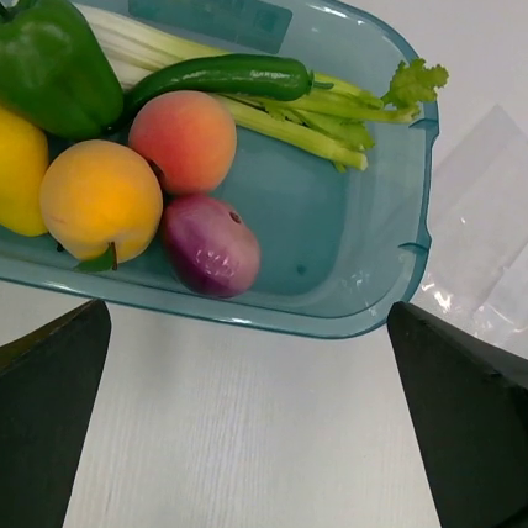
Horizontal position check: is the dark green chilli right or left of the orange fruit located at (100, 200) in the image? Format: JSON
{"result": "right"}

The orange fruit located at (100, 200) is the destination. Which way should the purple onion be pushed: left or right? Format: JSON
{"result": "left"}

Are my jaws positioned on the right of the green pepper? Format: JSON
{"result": true}

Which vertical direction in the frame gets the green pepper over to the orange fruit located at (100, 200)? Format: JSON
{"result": "down"}

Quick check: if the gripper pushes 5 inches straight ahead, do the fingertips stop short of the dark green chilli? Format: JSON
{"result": true}

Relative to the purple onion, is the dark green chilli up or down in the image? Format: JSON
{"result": "up"}

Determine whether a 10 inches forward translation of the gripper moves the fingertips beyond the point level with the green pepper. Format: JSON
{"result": true}

